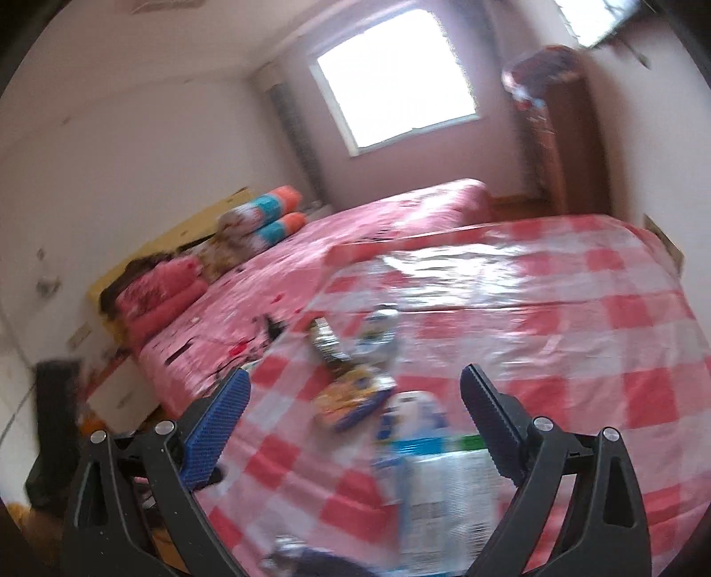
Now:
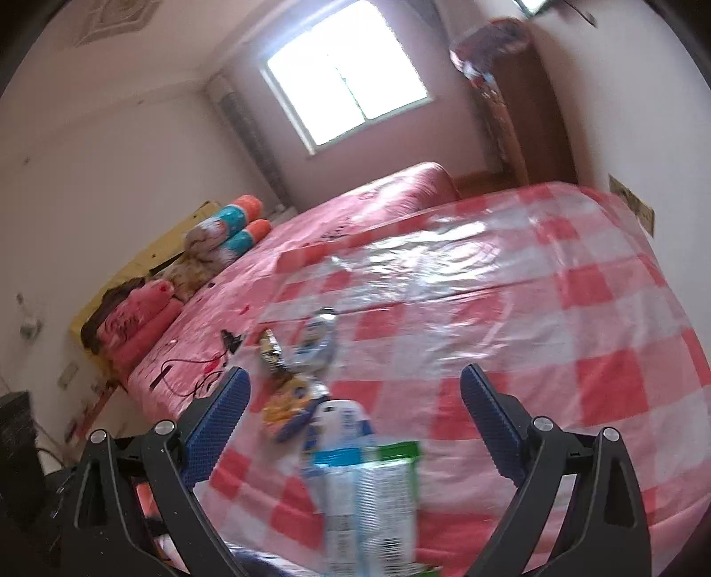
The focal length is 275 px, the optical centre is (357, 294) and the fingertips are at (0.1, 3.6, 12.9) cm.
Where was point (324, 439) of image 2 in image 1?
[403, 429]
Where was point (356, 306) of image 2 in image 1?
[417, 306]
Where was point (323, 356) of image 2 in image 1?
[387, 350]
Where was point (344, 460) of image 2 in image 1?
[425, 449]
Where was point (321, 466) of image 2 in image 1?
[401, 455]
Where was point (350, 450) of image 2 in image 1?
[431, 440]
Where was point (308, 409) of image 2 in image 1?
[373, 400]
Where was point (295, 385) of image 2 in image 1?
[357, 376]
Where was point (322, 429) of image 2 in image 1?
[399, 419]
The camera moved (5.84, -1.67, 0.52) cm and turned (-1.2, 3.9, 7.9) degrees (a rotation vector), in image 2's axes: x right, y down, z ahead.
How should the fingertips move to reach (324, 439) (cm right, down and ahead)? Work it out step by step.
Match in image 1: (403, 429)
Lens distortion: too large to triangulate
Estimated depth ~ 18.5 cm
Right of the camera ~ -2.5 cm
Down from the camera ~ 11.0 cm
Offset = (right, down, depth) - fingertips = (-2.5, 11.0, 18.5) - (0.1, 3.6, 12.9) = (-2.6, 7.4, 5.6) cm
Between the fingers? no
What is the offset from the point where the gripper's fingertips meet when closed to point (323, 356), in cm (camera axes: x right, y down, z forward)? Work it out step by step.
Match in image 1: (387, 350)
Lens distortion: small
With the camera's turn undone = (387, 350) rotated by (1.2, -3.9, -7.9) degrees = (375, 340)
Disparity in x = 375 - 323 = 52 px
Pixels from centre = 375 - 357 = 18 px
Depth = (focal length * move right - pixels from centre * move ahead) / disparity = (275 * 5.84 - 18 * 0.52) / 52 = (1606 - 9.36) / 52 = 1596.64 / 52 = 30.7 cm
Right of the camera ~ -3.9 cm
Down from the camera ~ 7.2 cm
Offset = (right, down, depth) - fingertips = (-3.9, 7.2, 30.7) - (0.1, 3.6, 12.9) = (-4.0, 3.6, 17.8) cm
Between the fingers? no
